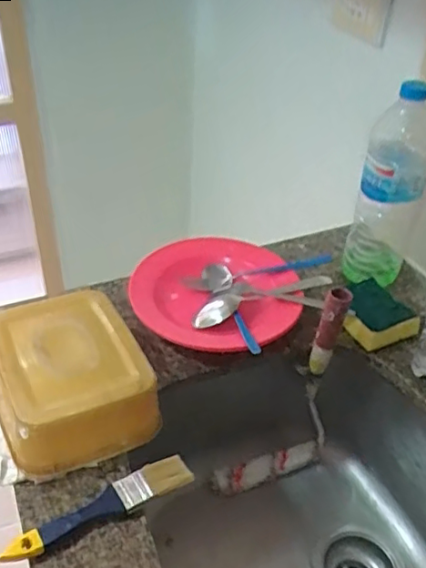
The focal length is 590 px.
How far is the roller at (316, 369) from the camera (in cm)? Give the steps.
Edge pixels: (348, 289), (219, 493)
Physical size ~ 30.0 cm
Size in the image = sqrt((348 - 219)**2 + (493 - 289)**2) = 241 px
Depth = focal length * physical size / size in the image = 590 * 30.0 / 241 = 73.4 cm
